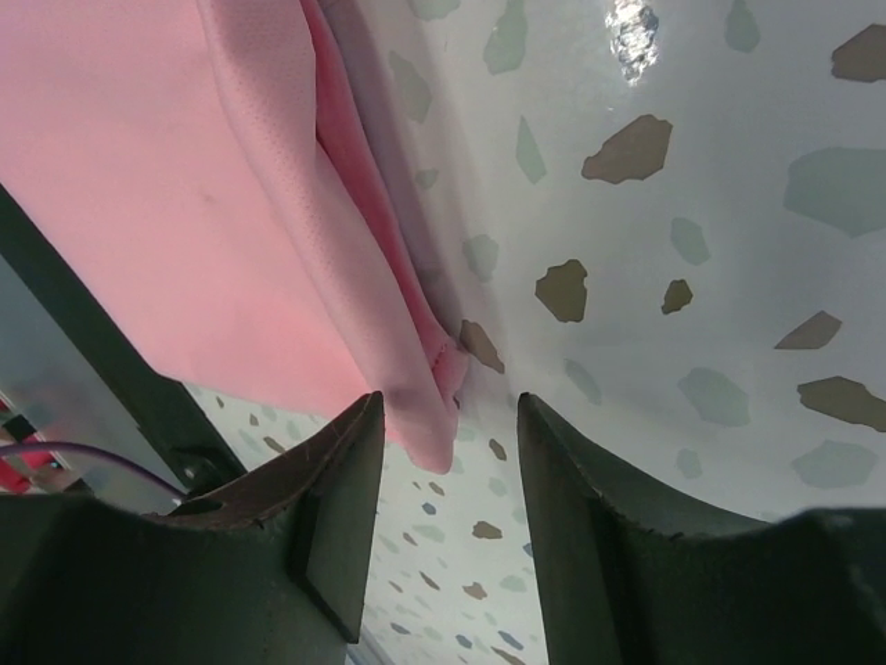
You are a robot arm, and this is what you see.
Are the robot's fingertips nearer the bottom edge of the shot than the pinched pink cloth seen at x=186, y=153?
yes

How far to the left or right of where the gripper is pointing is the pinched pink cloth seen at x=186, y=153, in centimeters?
8 cm left

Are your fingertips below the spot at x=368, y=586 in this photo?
no

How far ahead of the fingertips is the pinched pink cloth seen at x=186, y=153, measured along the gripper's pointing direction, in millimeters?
approx. 63 mm

